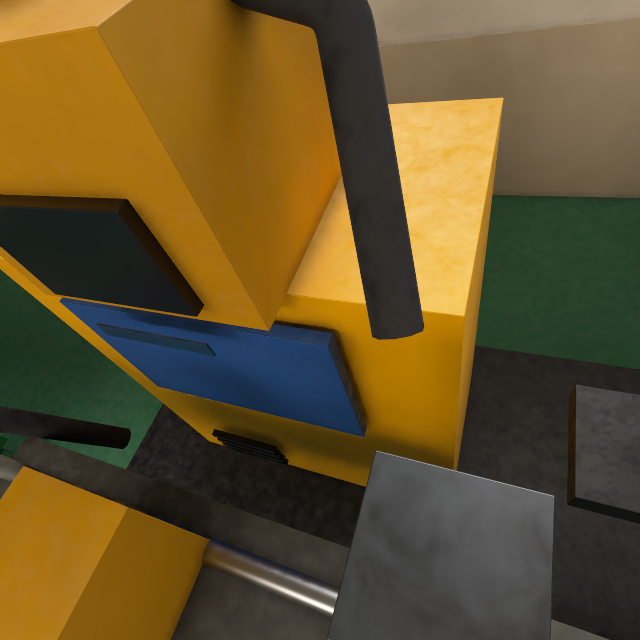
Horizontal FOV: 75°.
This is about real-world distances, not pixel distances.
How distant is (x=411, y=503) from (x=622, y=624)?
1.49 metres

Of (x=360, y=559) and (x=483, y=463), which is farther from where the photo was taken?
(x=483, y=463)

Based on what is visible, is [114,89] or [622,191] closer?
[114,89]

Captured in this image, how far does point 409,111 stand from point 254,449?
127.8 centimetres

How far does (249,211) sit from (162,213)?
12.1 cm

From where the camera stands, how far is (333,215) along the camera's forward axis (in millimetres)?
835

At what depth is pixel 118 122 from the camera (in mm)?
425

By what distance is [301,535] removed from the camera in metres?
0.86

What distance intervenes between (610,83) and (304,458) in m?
2.40

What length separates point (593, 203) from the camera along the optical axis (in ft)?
8.63

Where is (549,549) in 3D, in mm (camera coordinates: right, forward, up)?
(209, 380, -209)

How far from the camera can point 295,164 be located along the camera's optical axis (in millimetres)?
703

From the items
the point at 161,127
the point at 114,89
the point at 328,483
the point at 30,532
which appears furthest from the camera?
the point at 328,483

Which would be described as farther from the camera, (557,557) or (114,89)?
(557,557)

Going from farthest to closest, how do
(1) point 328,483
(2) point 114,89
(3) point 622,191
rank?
(3) point 622,191
(1) point 328,483
(2) point 114,89

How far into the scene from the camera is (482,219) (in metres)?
0.76

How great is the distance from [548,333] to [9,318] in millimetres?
3828

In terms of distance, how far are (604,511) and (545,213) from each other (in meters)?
2.17

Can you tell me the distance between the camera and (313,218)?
31.48 inches

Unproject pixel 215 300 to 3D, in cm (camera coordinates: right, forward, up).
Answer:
(-16.8, 66.9, 3.1)

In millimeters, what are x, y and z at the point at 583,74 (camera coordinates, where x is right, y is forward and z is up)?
(1356, 2148, 1263)

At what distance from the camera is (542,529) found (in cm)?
39.0

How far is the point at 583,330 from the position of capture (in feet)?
7.05
